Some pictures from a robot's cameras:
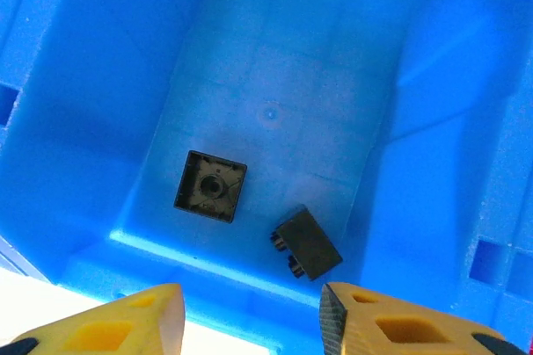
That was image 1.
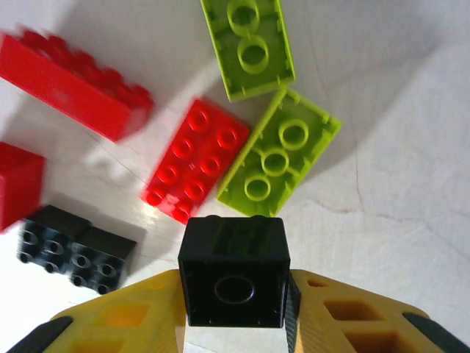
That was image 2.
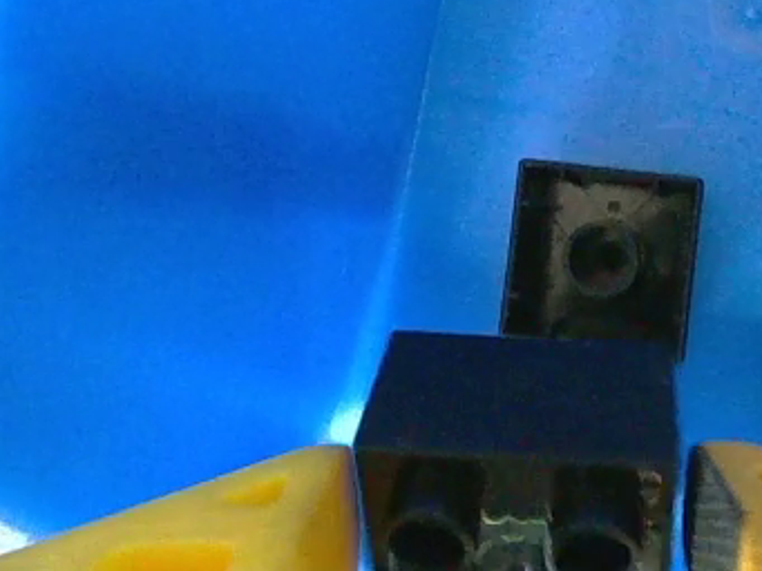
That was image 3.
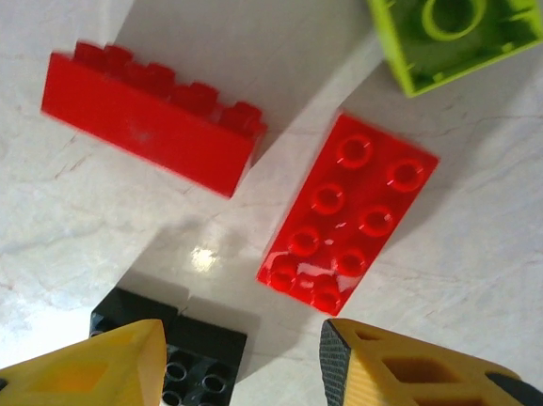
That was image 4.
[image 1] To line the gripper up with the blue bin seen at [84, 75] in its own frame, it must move 49 millimetres up.
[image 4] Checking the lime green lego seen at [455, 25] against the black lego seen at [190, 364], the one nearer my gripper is the black lego.
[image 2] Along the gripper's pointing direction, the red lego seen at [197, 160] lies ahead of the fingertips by 66 millimetres.
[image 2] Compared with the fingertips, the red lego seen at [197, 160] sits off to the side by 19 millimetres left.
